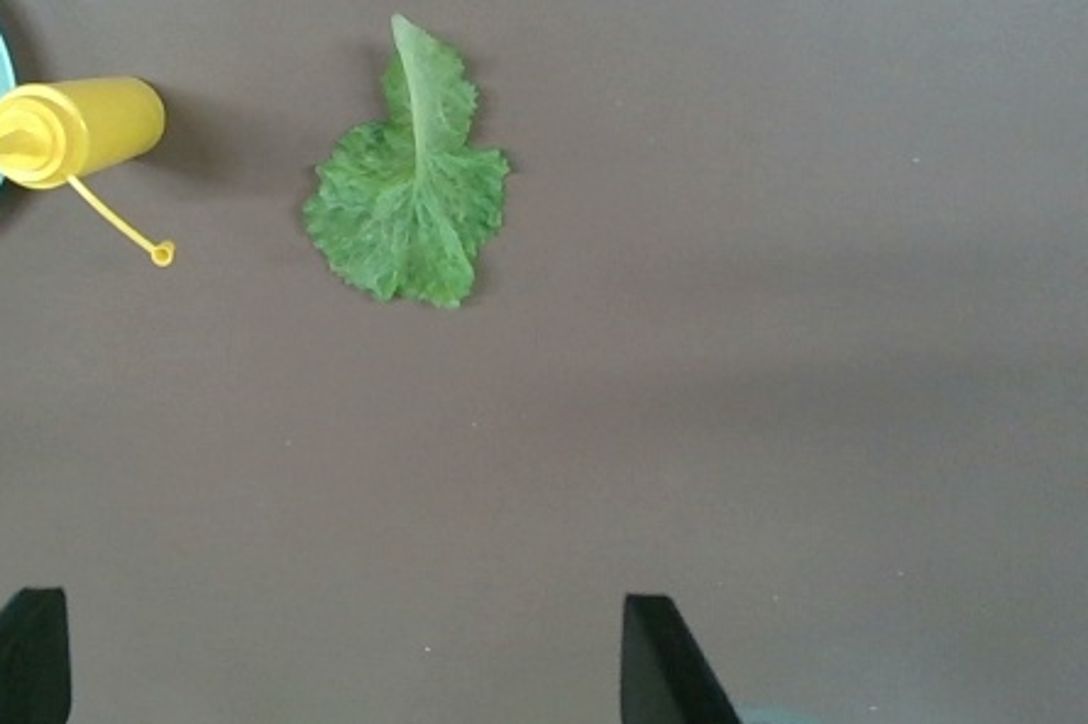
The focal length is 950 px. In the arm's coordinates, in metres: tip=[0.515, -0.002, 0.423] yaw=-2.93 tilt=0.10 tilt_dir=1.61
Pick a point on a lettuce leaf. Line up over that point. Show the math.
Lettuce leaf: at (402, 214)
Spot straight below the gripper: (403, 224)
Offset right in the image ≈ -0.001 m
Offset up in the image ≈ 0.006 m
Image right, in the arm's axes = (cos(yaw), sin(yaw)) = (cos(-2.93), sin(-2.93)) = (-0.978, -0.210)
Image up, in the arm's axes = (-sin(yaw), cos(yaw)) = (0.210, -0.978)
Move = offset right × image right + offset up × image up = -0.001 × (-0.978, -0.210) + 0.006 × (0.210, -0.978) = (0.002, -0.006) m
Goal = tip + move = (0.515, -0.002) + (0.002, -0.006) = (0.517, -0.008) m
Length of the move = √(0.002² + (-0.006)²) = 0.006 m
Lined up already (within 0.02 m)? 0.006 < 0.02, so yes
